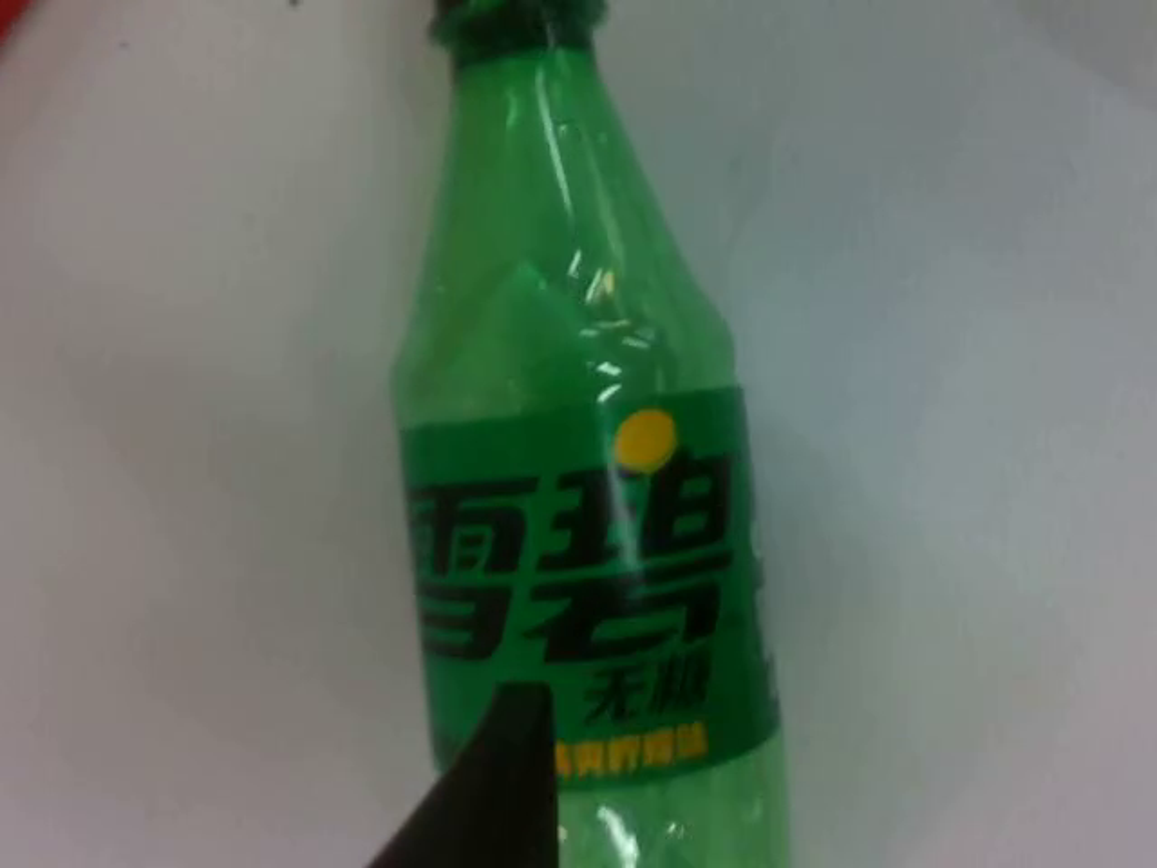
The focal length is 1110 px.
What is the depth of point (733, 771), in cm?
18.7
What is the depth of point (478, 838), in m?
0.083
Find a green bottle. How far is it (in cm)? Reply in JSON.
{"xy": [568, 398], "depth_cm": 17.4}
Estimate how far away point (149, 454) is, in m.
0.227
